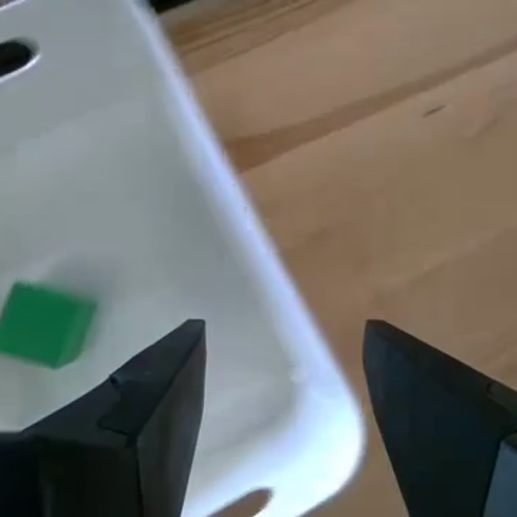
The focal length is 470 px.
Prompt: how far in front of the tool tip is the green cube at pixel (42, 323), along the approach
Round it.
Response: approx. 8 cm

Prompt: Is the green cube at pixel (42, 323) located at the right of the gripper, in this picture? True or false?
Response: false

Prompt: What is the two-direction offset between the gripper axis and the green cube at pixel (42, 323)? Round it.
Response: left by 10 cm, down by 4 cm

